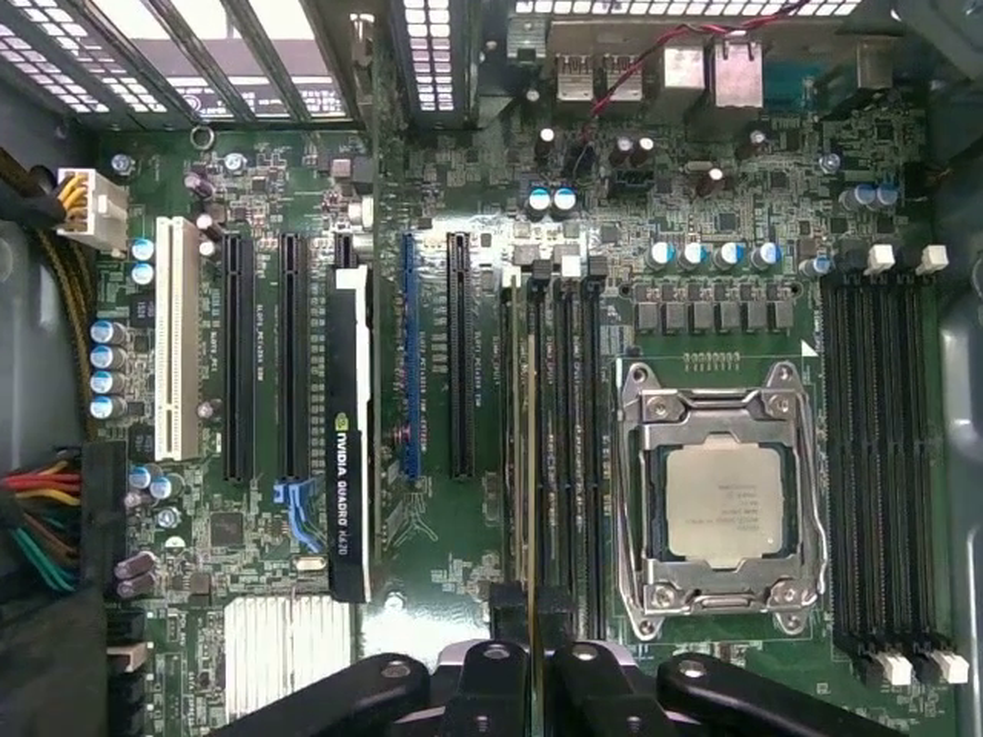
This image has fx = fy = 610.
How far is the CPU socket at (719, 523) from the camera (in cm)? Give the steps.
Actual size ~ 8.2 cm
Edge pixels: (715, 389), (722, 613)
Apparent size = sqrt((722 - 715)**2 + (613 - 389)**2) = 224 px
Depth = focal length * actual size / apparent size = 610 * 8.2 / 224 = 22.3 cm
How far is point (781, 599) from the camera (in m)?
0.223
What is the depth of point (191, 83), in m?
0.200
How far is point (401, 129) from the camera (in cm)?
20.4
